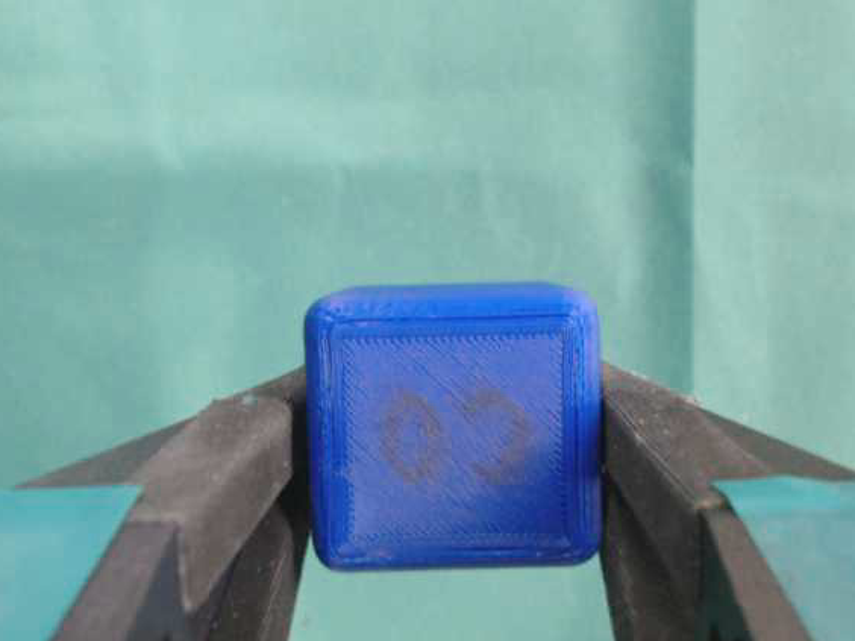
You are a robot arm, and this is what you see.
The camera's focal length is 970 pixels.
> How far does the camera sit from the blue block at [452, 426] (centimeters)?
13.2 centimeters
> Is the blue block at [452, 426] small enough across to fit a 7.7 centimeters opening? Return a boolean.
True
